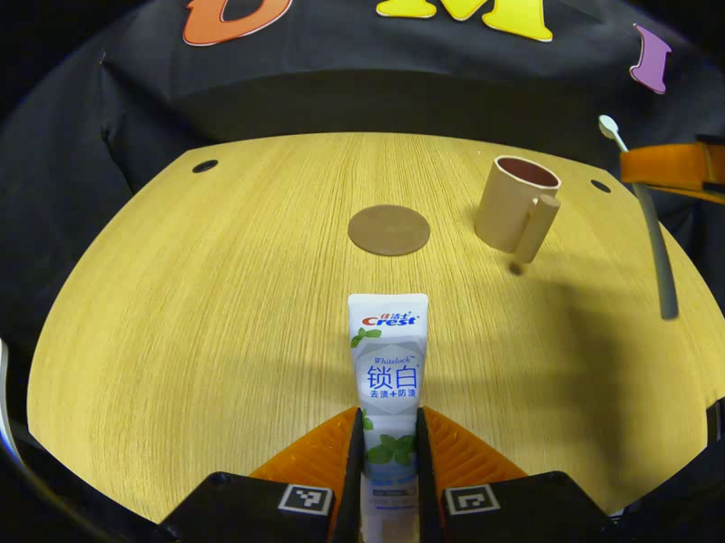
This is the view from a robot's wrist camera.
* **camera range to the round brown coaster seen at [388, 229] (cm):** 32.0
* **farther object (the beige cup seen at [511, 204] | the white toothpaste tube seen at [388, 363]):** beige cup
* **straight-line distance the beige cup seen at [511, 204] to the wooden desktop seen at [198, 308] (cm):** 32.8
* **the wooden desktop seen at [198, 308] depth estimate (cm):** 24.7
